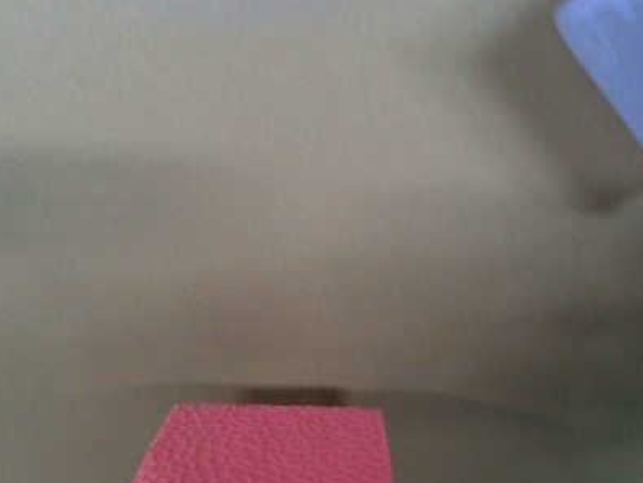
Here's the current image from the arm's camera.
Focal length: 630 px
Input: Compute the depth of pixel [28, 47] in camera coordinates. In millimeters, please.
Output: Estimated at 175 millimeters.
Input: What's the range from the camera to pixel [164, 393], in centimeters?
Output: It's roughly 20.3 centimeters from the lens.
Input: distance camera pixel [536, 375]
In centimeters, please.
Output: About 20.1 centimeters from the camera.
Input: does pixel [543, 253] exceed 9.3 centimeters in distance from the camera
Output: yes
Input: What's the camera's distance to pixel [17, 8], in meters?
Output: 0.173 meters, roughly.
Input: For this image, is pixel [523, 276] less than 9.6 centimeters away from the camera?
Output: no
